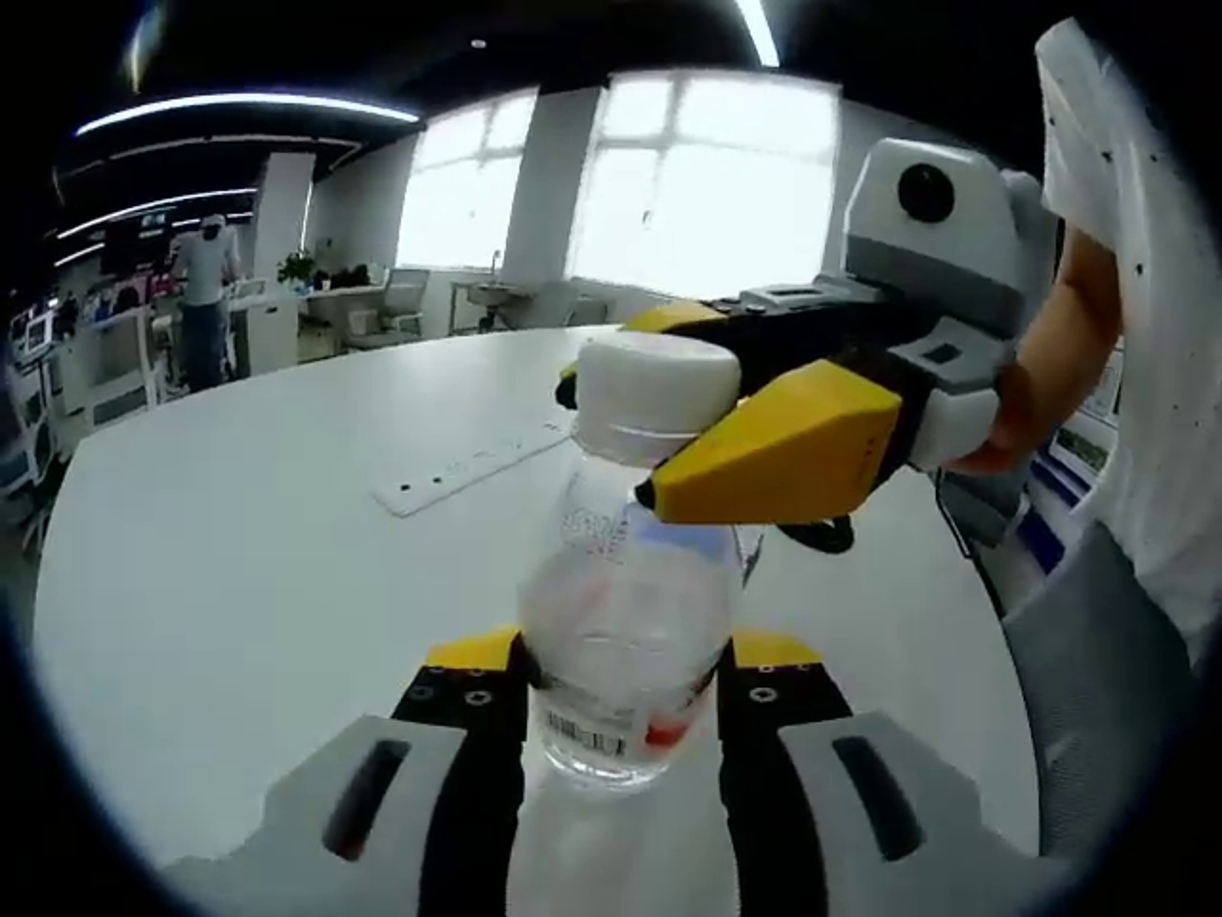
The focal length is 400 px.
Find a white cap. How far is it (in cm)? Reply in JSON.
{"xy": [653, 375], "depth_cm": 6.9}
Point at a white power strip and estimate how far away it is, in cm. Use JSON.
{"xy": [468, 469], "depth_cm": 39.0}
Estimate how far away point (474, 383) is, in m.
0.654
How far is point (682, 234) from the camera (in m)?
2.364
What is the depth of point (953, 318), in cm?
9.7
